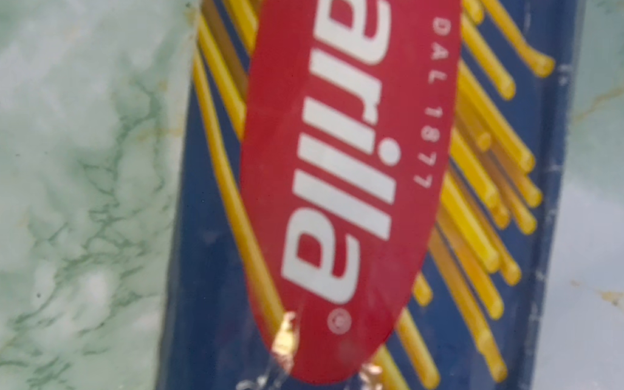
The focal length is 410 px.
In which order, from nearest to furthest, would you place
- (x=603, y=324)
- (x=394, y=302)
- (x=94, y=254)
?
(x=394, y=302), (x=603, y=324), (x=94, y=254)

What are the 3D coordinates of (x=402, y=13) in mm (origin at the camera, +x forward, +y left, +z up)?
(73, -15, 28)

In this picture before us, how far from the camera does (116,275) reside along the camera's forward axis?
10.9 centimetres

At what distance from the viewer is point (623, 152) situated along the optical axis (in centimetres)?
9.5

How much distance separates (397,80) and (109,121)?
8.2 centimetres

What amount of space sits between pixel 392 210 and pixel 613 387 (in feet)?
0.235

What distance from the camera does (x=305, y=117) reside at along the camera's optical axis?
7.0cm

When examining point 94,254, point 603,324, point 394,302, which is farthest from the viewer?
point 94,254

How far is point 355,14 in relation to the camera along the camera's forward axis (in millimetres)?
73

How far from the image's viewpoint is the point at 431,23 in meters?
0.073

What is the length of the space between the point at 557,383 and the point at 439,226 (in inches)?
2.19

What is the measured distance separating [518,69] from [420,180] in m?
0.025

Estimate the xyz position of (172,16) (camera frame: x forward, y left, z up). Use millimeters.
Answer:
(117, 37, 44)

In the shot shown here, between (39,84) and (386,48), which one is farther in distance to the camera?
(39,84)

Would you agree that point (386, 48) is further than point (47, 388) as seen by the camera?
No

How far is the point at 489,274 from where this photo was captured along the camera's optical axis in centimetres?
6.7

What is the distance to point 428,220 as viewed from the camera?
6.8cm

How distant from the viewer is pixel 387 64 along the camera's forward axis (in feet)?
0.234

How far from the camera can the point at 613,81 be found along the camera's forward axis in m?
0.098

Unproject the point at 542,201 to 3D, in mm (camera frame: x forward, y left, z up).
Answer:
(70, -40, -1)

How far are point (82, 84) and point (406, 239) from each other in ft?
0.327
